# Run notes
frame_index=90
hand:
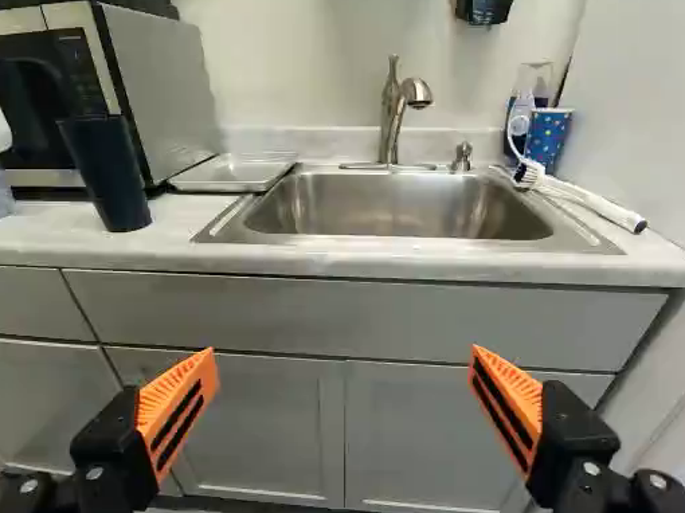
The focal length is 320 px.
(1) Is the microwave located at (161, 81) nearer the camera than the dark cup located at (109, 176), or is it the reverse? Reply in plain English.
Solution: The nearer to the camera, of the microwave located at (161, 81) and the dark cup located at (109, 176), is the dark cup.
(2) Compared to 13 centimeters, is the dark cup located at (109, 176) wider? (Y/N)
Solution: N.
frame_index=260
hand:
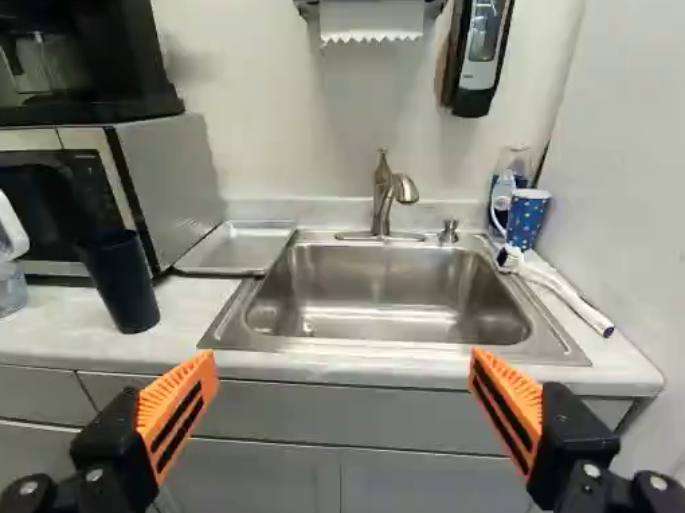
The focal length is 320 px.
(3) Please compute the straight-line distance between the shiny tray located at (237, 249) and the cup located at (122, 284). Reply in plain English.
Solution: The segment joining the shiny tray located at (237, 249) and the cup located at (122, 284) has a length of 32.8 centimeters.
